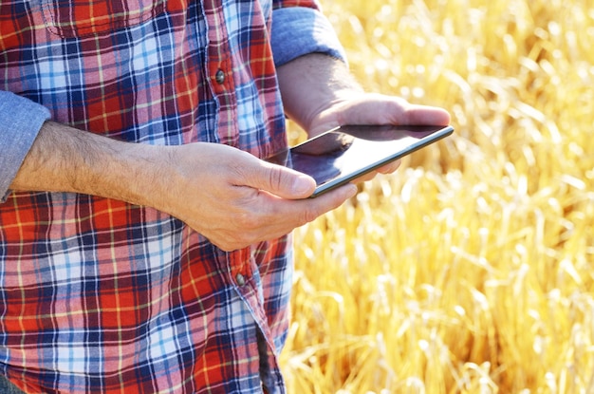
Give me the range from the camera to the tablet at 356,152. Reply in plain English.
Its depth is about 1.26 m.

